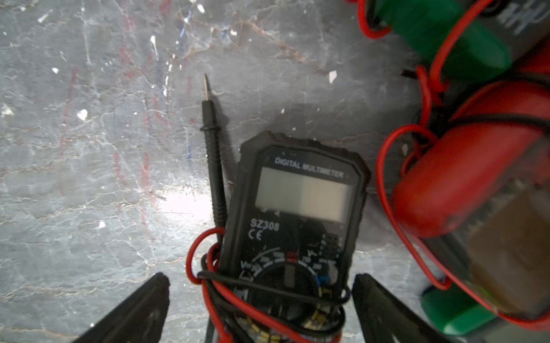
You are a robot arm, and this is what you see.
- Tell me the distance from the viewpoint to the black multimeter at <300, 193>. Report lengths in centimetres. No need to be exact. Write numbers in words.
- Eight centimetres
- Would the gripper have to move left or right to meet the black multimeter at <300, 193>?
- Right
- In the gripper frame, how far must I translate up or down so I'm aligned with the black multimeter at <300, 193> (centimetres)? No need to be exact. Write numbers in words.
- Up four centimetres
